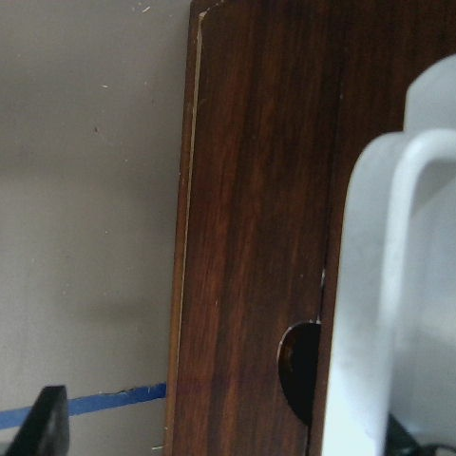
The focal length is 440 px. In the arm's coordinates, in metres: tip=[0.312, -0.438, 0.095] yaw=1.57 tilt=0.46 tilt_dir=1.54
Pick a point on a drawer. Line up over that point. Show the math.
Drawer: pixel (261, 237)
Where the gripper would land: (111, 316)
Error right in the image ≈ 0.044 m
Error up in the image ≈ 0.050 m
Image right, in the arm's axes = (cos(yaw), sin(yaw)) = (cos(1.57), sin(1.57)) = (0.001, 1.000)
Image up, in the arm's axes = (-sin(yaw), cos(yaw)) = (-1.000, 0.001)
Move = error right × image right + error up × image up = 0.044 × (0.001, 1.000) + 0.050 × (-1.000, 0.001) = (-0.050, 0.044) m
Goal = tip + move = (0.312, -0.438) + (-0.050, 0.044) = (0.262, -0.394) m
Distance to move = √((-0.050)² + 0.044²) = 0.067 m
Lined up to begin with (within 0.02 m)? 0.067 ≥ 0.02, so no
